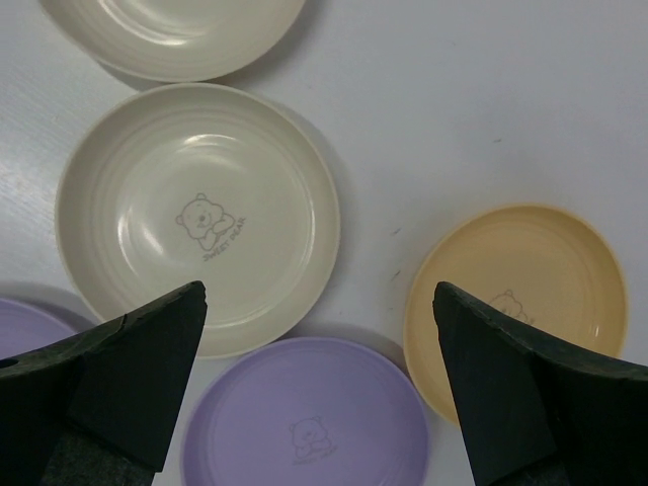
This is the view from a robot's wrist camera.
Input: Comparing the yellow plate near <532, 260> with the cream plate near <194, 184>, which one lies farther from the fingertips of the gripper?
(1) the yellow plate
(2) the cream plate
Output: (1) the yellow plate
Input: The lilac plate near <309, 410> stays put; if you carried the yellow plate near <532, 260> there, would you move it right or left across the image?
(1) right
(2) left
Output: (2) left
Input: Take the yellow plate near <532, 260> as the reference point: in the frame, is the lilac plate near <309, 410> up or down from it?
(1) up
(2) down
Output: (2) down
